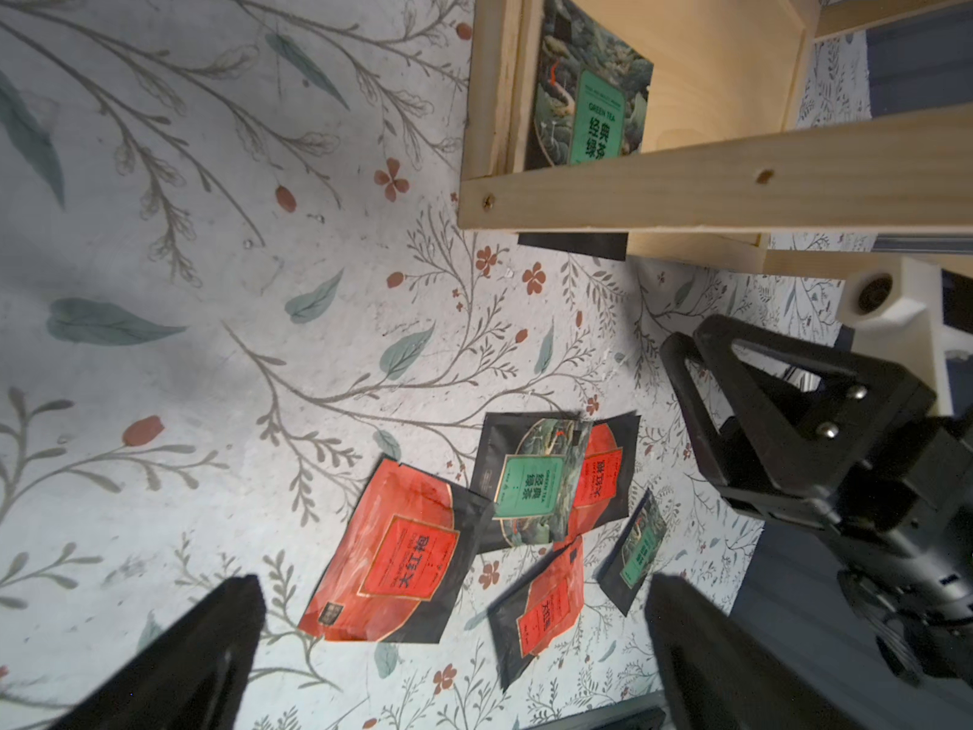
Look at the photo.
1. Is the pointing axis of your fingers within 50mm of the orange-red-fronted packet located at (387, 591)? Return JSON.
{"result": false}
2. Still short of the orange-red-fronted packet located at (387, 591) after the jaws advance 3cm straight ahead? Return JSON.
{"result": true}
